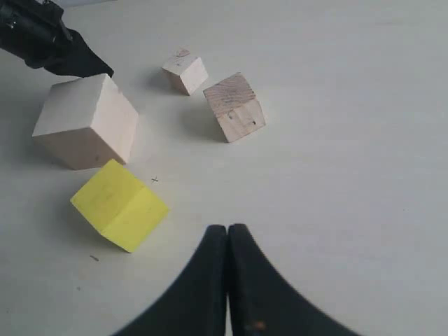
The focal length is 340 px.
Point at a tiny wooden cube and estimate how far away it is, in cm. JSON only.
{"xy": [185, 71], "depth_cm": 44.6}
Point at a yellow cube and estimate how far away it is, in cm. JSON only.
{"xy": [115, 202], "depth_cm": 32.8}
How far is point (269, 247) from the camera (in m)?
0.327
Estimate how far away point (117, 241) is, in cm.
33.0
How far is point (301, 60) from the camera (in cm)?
44.9
